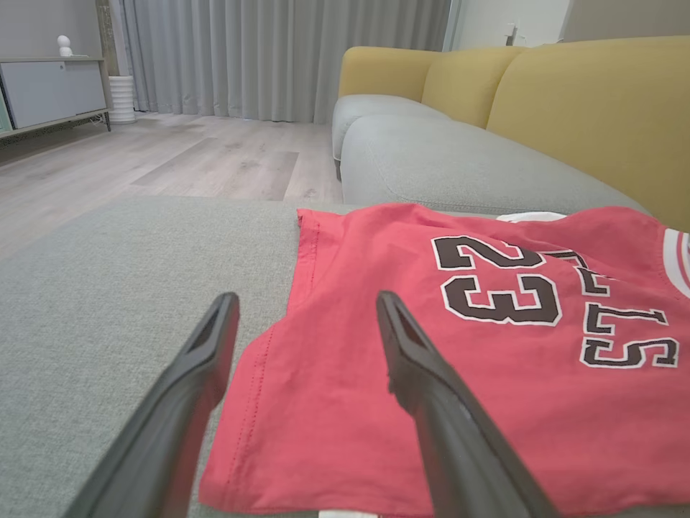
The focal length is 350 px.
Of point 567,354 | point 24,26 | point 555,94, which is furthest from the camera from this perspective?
point 24,26

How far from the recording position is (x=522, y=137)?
136.1 cm

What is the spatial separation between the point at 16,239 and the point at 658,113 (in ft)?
5.823

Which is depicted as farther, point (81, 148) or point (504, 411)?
point (81, 148)

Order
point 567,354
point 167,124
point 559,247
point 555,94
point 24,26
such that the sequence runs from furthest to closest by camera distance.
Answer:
point 167,124, point 24,26, point 555,94, point 559,247, point 567,354

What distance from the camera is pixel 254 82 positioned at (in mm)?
3444

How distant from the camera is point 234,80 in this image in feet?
11.266

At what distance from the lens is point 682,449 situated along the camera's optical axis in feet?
0.624

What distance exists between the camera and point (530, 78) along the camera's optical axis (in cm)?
137.2

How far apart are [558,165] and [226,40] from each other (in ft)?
11.211

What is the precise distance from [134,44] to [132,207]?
3872mm

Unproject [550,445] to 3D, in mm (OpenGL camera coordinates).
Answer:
(104, -95, -182)

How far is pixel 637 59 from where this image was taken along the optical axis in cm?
91.1

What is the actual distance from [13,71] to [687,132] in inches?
102.87

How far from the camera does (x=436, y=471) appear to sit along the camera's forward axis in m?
0.067

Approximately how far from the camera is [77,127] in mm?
2568

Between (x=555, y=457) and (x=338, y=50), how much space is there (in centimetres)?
382.6

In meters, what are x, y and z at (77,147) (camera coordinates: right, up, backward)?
(-1.704, 0.722, -2.074)

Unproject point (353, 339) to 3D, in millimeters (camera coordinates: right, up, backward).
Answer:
(5, -51, -222)

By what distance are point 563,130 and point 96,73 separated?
2.842 meters

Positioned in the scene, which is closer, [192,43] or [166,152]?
[166,152]

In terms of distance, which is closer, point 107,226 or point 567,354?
point 567,354

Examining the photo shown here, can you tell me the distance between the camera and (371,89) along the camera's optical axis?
2.719m
